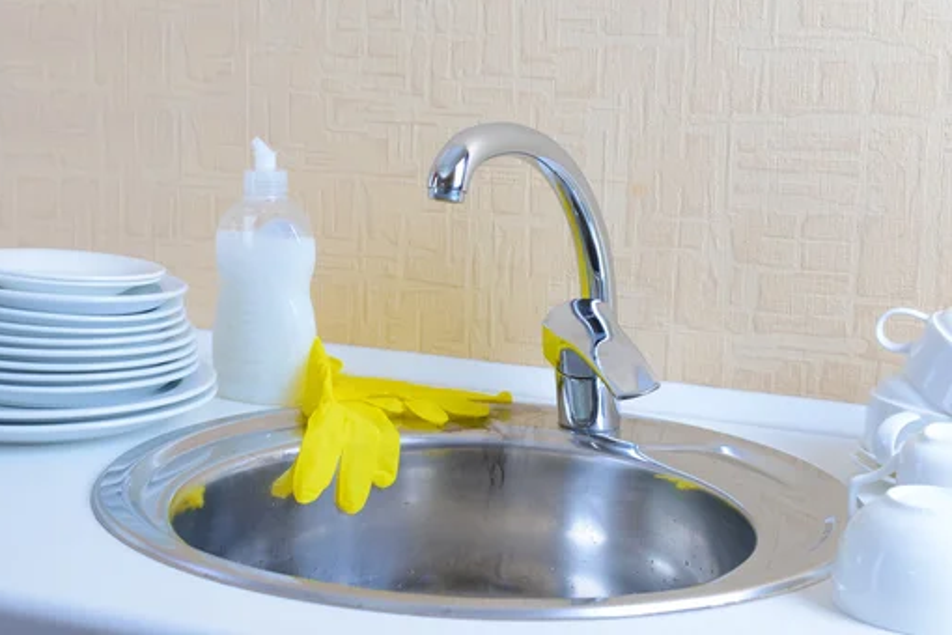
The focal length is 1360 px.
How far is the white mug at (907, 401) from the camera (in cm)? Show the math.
Opposite edges: (874, 456), (951, 414)
Real size: about 6.8 cm
Apparent size = sqrt((951 - 874)^2 + (456 - 414)^2) = 88 px
Distance from the camera = focal length * real size / apparent size = 1360 * 6.8 / 88 = 105.1 cm
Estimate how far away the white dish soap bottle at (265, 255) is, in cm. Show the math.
Opposite edges: (261, 139), (253, 404)
Real size: about 24.3 cm
Apparent size = sqrt((261 - 253)^2 + (404 - 139)^2) = 265 px
Distance from the camera = focal length * real size / apparent size = 1360 * 24.3 / 265 = 124.7 cm
